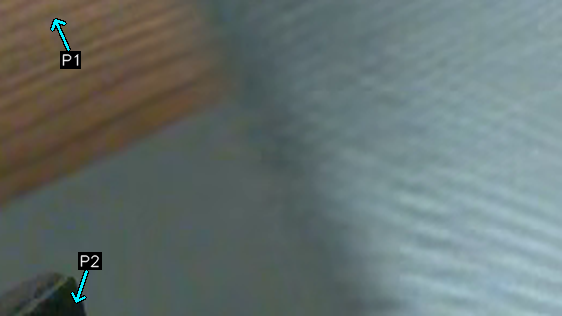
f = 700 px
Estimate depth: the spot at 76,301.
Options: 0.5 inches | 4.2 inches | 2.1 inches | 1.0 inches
4.2 inches
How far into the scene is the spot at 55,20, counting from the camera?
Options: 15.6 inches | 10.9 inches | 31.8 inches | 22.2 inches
10.9 inches
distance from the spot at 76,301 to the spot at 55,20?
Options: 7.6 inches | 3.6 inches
7.6 inches
